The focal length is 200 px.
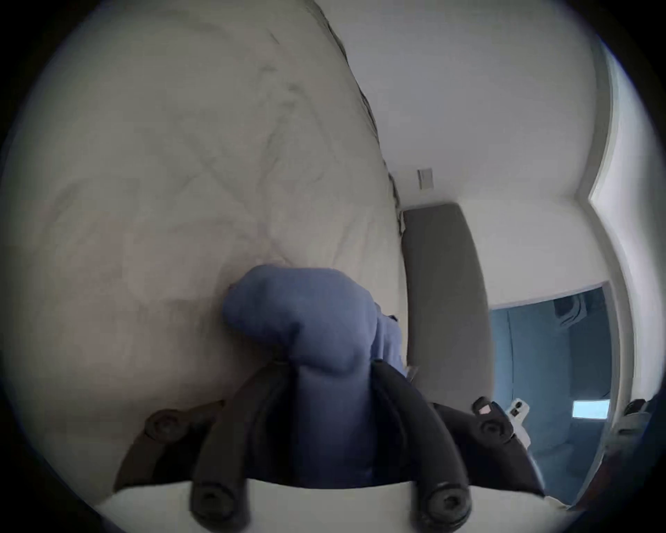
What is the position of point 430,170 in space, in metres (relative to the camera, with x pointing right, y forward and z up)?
(0.656, 1.128, 0.657)

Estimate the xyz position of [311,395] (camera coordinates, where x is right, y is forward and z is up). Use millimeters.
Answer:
(-8, 66, -50)

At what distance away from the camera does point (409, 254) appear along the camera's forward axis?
48.59 inches

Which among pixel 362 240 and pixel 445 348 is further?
pixel 445 348

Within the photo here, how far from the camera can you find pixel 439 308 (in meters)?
0.98

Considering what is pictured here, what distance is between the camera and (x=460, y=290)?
0.97m

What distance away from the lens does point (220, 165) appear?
0.09 metres

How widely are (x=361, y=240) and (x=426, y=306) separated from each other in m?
0.87

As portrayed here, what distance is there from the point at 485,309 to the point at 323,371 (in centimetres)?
116.9

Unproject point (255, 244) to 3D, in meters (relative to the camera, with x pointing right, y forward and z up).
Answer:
(-0.046, 0.110, 0.013)

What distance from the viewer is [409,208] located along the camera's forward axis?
1445 millimetres

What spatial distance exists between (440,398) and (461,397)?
111 millimetres

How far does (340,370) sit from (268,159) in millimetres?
137

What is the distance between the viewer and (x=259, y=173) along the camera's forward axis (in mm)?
114

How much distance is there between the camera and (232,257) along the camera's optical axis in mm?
94

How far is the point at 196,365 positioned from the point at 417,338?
1.07 metres

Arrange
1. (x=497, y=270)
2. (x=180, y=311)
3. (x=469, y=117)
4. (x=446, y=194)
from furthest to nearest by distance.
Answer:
1. (x=446, y=194)
2. (x=497, y=270)
3. (x=469, y=117)
4. (x=180, y=311)

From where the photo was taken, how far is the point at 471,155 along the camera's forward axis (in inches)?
37.12

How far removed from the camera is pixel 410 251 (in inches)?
48.99

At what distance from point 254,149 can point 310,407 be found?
0.15m

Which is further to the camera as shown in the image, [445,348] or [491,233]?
[491,233]

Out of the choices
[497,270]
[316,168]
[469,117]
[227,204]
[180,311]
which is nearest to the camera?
[180,311]

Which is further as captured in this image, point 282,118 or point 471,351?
point 471,351
